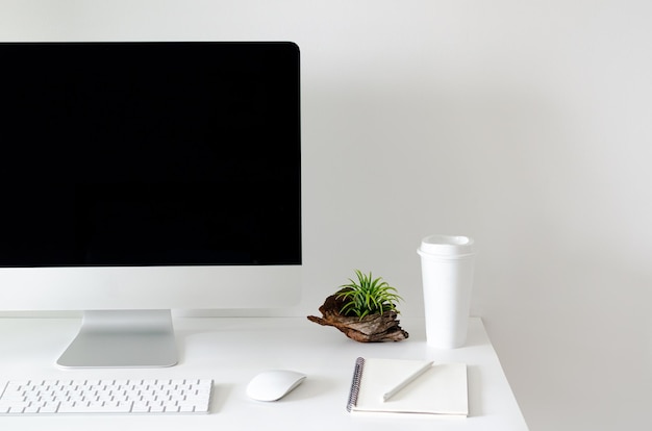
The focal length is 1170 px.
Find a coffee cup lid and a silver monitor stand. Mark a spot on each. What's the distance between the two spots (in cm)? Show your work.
Coffee cup lid: pixel (447, 246), depth: about 189.1 cm
Silver monitor stand: pixel (123, 340), depth: about 191.6 cm
Gap in the image plane: about 55.3 cm
Depth gap = 191.6 - 189.1 = 2.5 cm
Total distance = sqrt(gap in the image plane^2 + depth gap^2) = sqrt(55.3^2 + 2.5^2) = 55.4 cm
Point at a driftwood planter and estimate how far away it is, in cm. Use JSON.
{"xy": [360, 326], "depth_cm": 191.9}
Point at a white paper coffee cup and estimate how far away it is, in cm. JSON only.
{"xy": [447, 287], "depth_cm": 190.1}
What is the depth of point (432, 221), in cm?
210.9
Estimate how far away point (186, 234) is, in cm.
186.8
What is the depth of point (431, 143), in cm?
208.9
